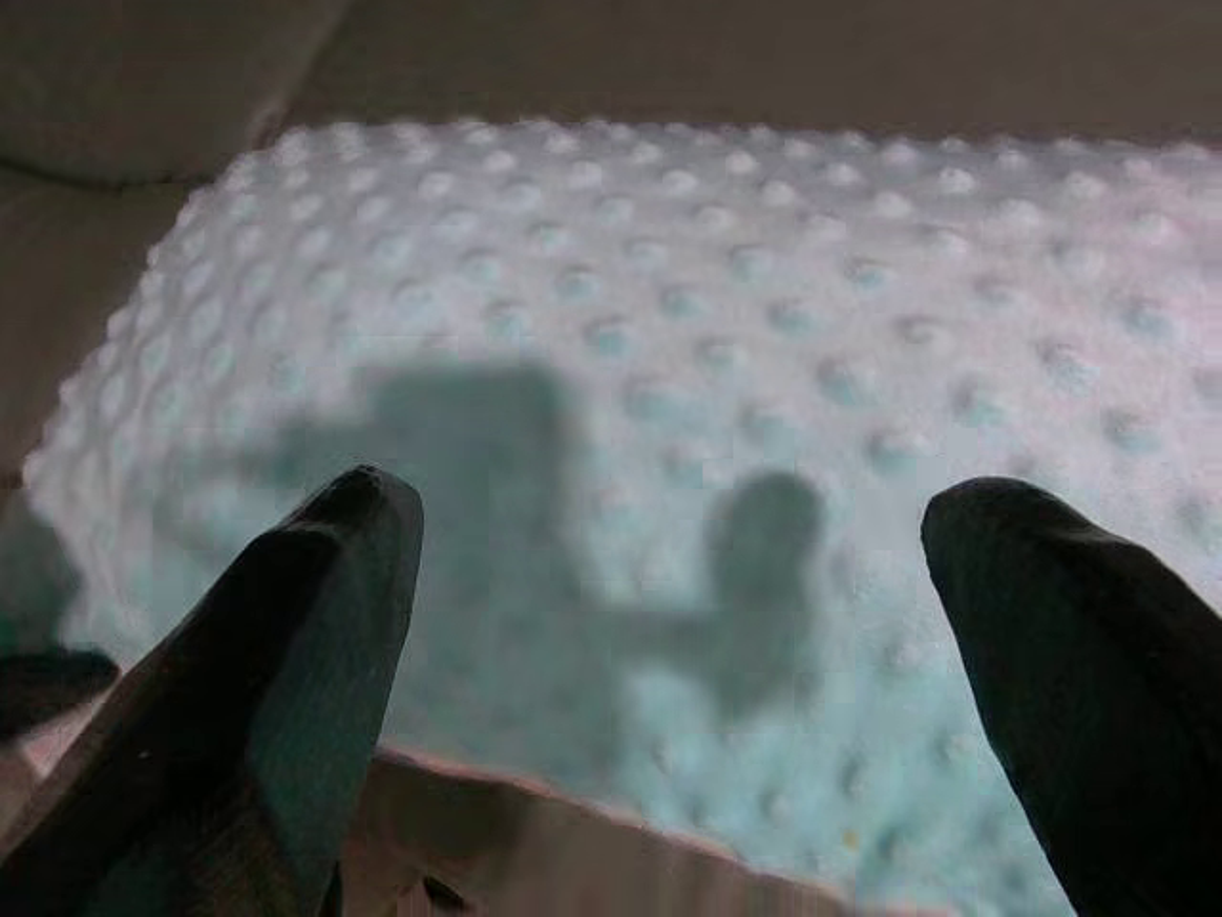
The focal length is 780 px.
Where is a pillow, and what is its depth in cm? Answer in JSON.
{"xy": [762, 384], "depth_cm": 16.2}
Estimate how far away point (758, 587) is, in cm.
15.7
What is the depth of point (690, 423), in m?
0.16
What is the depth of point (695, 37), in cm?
36.9
